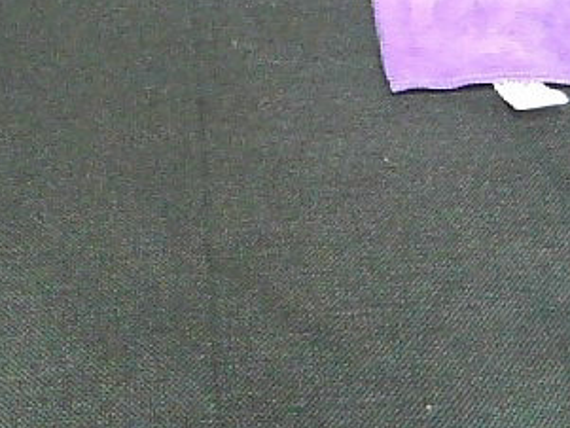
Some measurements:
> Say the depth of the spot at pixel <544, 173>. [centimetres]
Around 37.5 centimetres.
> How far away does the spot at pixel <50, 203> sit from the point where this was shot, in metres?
The camera is 0.352 metres from the spot at pixel <50, 203>.
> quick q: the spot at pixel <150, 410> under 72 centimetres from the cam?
yes
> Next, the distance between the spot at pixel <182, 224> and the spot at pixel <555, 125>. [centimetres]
Just about 15.8 centimetres.
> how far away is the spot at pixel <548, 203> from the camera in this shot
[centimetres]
Around 36.7 centimetres.
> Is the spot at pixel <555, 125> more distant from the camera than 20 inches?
no
